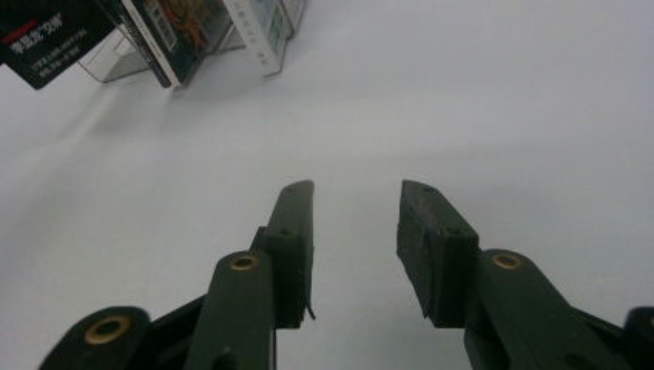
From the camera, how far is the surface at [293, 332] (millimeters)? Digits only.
146
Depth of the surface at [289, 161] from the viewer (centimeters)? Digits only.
20.5
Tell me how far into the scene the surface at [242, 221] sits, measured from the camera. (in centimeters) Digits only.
19.1
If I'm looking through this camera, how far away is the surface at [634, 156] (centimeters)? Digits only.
14.2
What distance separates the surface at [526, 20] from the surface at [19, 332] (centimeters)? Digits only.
36.1
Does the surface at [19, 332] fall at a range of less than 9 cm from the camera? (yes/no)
No
